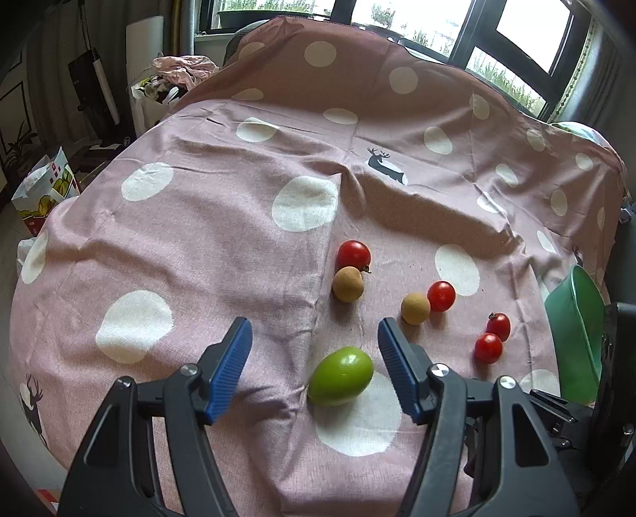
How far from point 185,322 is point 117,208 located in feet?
0.520

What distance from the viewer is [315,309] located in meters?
0.153

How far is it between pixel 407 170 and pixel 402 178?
29mm

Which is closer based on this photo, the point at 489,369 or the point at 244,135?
the point at 489,369

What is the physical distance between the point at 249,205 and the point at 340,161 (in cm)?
10.9

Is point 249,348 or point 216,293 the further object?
point 216,293

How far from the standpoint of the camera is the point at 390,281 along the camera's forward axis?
214 mm

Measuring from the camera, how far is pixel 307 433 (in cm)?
11.8

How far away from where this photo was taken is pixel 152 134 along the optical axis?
27.1 centimetres

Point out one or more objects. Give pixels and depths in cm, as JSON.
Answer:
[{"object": "darker green fruit", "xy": [340, 376], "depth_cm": 13.0}]

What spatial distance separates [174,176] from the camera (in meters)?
0.232

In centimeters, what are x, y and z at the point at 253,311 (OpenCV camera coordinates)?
(-4.4, 3.5, 15.8)

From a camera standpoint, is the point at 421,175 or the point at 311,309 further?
the point at 421,175

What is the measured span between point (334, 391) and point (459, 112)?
56.3cm

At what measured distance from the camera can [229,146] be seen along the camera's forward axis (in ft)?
0.878

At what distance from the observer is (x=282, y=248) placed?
18.9 centimetres

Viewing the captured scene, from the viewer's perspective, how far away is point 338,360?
0.136 m

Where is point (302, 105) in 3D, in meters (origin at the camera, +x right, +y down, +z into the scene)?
(-0.033, -0.302, 0.407)
